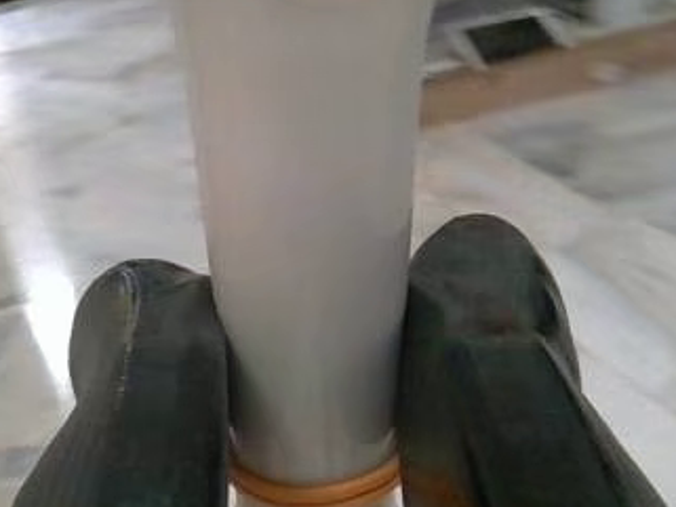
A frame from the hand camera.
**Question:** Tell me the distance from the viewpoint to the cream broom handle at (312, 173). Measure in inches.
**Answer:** Roughly 3.0 inches

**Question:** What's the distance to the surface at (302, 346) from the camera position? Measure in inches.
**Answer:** Roughly 3.4 inches

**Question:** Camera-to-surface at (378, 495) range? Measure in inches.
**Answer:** Roughly 3.9 inches

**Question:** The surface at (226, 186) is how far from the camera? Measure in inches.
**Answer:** Roughly 3.1 inches

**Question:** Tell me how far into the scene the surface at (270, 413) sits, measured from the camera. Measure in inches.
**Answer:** Roughly 3.5 inches

